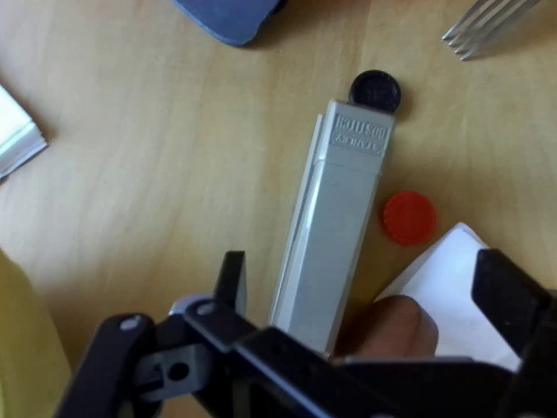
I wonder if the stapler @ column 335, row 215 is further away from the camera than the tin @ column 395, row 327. no
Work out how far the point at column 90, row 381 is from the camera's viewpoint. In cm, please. 8.8 centimeters
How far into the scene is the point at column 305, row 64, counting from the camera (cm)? 27.1 centimeters
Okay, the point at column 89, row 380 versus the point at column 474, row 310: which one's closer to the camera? the point at column 89, row 380
